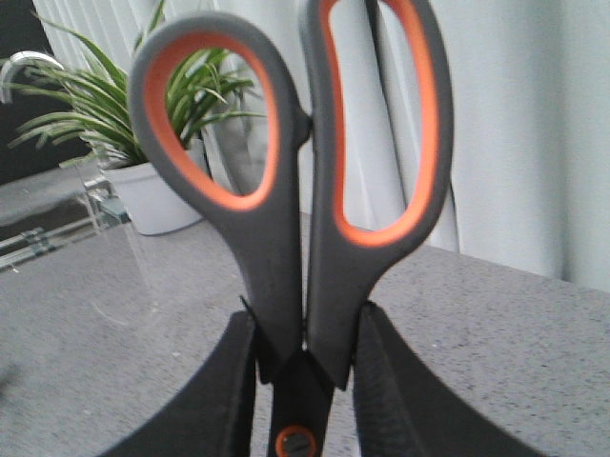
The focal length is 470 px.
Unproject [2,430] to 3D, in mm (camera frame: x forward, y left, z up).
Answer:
(404, 264, -183)

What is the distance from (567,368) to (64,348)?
48.9cm

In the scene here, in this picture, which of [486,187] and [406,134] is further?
[406,134]

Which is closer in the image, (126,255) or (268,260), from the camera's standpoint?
(268,260)

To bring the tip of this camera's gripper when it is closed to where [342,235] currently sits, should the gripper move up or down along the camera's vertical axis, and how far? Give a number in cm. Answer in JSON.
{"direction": "up", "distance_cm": 2.7}

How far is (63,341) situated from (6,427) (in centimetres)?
13.7

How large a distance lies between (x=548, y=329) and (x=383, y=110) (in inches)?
11.62

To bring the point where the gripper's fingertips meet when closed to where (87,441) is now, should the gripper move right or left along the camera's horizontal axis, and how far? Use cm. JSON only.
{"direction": "left", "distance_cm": 17.4}

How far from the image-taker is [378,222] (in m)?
0.617

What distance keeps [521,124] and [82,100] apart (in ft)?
2.041

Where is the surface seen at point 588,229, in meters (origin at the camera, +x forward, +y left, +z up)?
(0.431, -0.256, -0.010)

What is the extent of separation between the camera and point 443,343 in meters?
0.388

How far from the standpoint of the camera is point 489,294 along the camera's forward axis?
43.9cm

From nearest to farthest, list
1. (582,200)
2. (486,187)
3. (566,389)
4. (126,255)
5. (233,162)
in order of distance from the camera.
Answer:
(566,389) → (582,200) → (486,187) → (126,255) → (233,162)

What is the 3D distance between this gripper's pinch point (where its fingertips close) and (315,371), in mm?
9

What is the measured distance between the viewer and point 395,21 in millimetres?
468

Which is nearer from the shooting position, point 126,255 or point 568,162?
point 568,162

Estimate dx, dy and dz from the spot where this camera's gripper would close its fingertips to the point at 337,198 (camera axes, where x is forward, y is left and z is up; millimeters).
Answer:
(1, -7, 37)

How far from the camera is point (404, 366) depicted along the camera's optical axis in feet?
0.278

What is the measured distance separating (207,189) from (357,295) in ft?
0.157

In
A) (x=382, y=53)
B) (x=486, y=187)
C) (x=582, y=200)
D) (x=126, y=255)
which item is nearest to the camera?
(x=582, y=200)

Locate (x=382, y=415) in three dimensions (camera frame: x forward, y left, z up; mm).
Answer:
(80, -13, -34)

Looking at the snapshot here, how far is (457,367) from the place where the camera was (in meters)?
0.358

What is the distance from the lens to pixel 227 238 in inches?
4.65

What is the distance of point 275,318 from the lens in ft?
0.389

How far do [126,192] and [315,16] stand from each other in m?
0.738

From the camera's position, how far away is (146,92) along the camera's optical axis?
0.114 metres
